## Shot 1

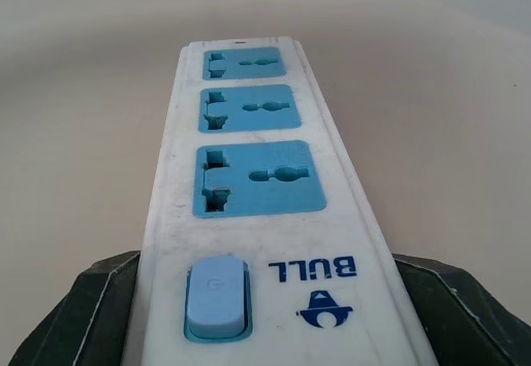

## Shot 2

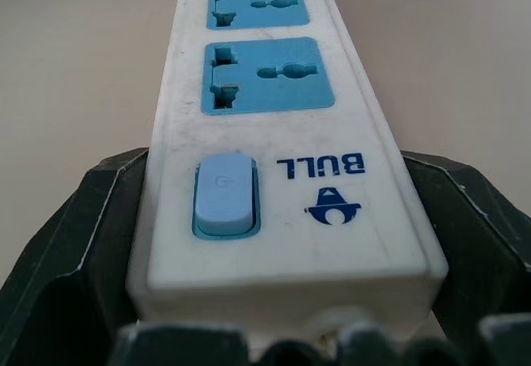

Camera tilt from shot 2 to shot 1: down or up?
Up
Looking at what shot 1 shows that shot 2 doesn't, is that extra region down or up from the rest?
Up
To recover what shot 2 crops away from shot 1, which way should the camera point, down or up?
Up
